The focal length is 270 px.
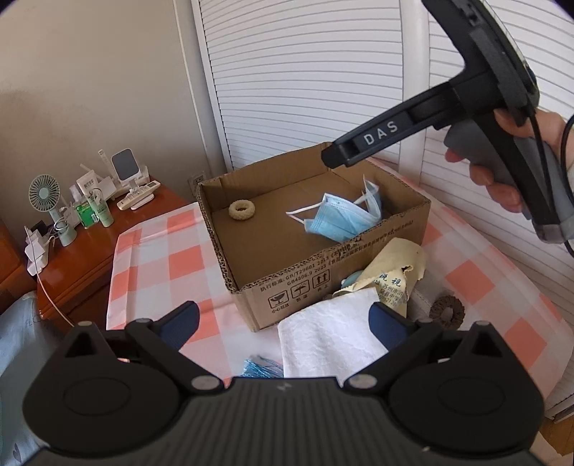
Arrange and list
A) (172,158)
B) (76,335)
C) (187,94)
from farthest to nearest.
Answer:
1. (172,158)
2. (187,94)
3. (76,335)

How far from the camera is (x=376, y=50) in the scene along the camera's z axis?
413mm

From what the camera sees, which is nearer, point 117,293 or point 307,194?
point 117,293

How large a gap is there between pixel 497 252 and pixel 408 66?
34.6 cm

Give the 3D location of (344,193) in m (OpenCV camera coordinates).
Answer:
(0.102, -0.081, 0.439)

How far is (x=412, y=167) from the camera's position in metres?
0.482

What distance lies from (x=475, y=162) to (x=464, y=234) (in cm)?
23.4

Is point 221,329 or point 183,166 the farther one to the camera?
point 183,166

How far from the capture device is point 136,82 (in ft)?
2.302

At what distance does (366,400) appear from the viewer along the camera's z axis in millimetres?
52

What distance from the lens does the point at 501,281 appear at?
0.879 ft

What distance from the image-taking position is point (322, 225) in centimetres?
33.3

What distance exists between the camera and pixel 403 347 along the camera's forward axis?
74mm

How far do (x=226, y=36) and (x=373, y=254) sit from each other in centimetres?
82.1

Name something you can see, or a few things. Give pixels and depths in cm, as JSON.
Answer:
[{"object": "cream scrunchie", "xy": [242, 210], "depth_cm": 43.6}, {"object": "yellow printed cloth", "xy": [390, 272], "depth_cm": 24.1}, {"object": "white cloth", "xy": [330, 340], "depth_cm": 23.4}, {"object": "crumpled blue face mask", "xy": [341, 218], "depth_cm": 33.9}, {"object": "brown scrunchie", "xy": [447, 312], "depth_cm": 25.5}, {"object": "open cardboard box", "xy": [287, 283], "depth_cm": 25.0}]

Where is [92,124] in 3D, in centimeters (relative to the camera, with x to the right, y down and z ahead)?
(-64.2, -39.2, 66.3)

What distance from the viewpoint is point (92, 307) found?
1.663ft

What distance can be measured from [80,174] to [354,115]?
2.896ft
